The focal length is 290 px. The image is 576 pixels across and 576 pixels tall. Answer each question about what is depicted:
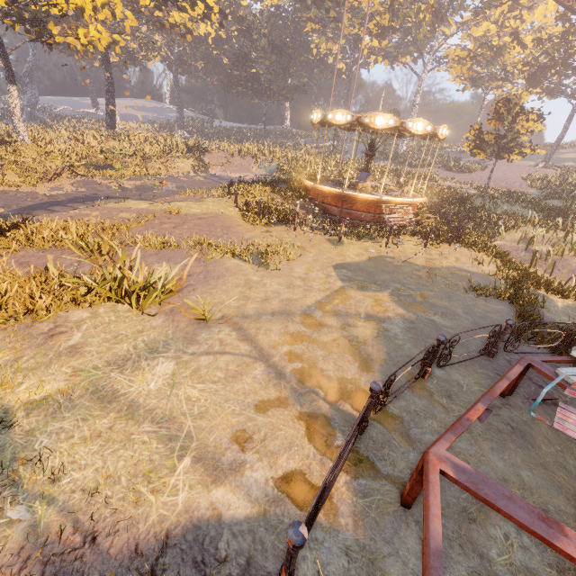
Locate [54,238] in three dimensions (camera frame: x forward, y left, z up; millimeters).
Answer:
(8422, 6830, 1434)

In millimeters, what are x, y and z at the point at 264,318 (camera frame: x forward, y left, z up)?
(6520, 540, -683)

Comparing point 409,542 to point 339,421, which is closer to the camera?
point 409,542

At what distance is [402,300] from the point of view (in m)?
8.15

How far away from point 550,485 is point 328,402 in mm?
3205

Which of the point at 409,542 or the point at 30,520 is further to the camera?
the point at 409,542

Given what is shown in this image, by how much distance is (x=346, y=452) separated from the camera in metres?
3.55

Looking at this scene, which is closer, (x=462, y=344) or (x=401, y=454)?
(x=401, y=454)

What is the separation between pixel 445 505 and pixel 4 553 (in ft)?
14.7

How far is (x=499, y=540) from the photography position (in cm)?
324

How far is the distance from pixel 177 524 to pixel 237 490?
0.68 metres

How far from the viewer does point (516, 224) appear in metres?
16.8

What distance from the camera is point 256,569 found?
278cm

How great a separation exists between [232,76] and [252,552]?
63432mm

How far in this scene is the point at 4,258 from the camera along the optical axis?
6.84 metres

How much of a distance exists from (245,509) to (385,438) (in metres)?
2.16

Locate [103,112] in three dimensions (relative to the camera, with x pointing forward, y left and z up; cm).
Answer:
(7662, 4897, 4681)

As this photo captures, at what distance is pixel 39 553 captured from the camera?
96.7 inches

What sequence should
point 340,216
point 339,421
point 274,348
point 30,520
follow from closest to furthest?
1. point 30,520
2. point 339,421
3. point 274,348
4. point 340,216

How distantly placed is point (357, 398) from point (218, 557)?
9.38ft

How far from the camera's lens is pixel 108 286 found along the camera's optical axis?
5973 mm

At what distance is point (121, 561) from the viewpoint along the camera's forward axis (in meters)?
2.58

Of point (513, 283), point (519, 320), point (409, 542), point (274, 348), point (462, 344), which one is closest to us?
point (409, 542)
